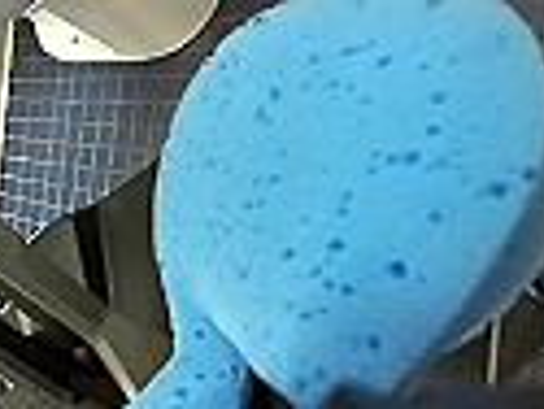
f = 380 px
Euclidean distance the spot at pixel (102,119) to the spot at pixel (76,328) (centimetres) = 64.4
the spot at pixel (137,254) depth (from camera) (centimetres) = 50.2
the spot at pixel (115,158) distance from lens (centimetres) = 78.1
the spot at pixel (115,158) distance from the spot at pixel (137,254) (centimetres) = 35.8
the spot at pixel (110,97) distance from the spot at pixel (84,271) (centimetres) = 45.2
